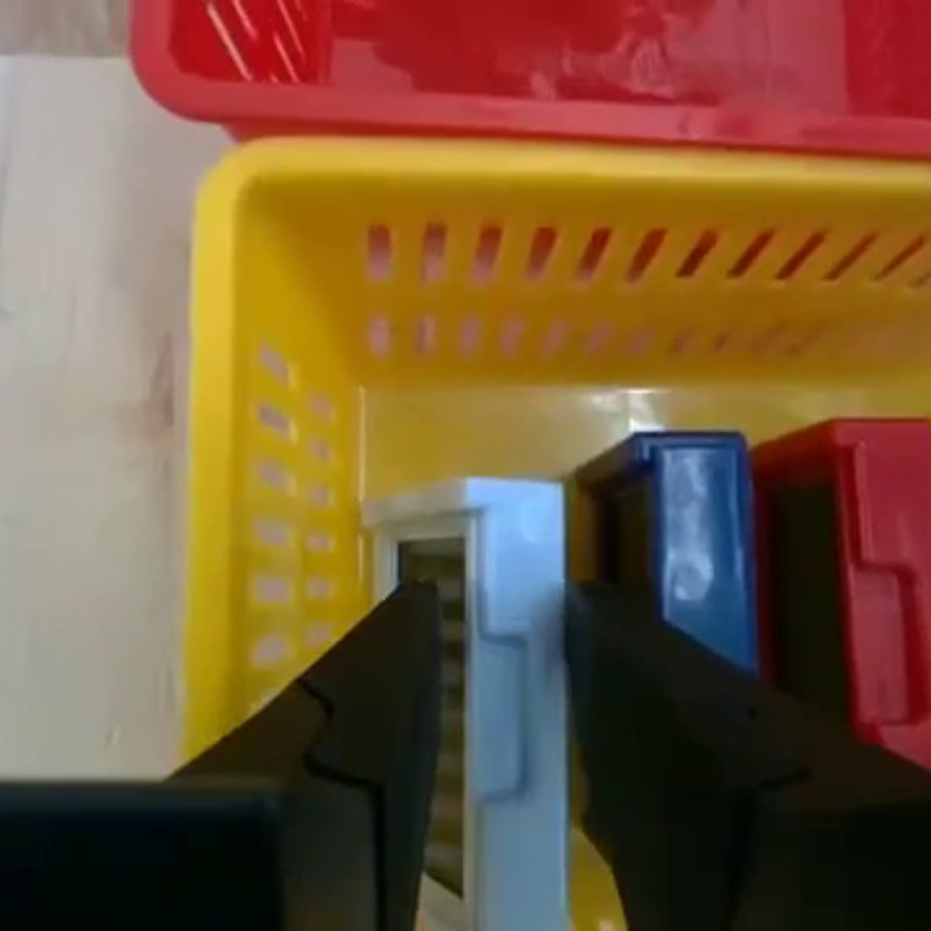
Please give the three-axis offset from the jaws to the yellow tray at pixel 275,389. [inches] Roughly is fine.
left by 1 in, up by 1 in, forward by 0 in
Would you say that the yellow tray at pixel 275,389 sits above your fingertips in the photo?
yes
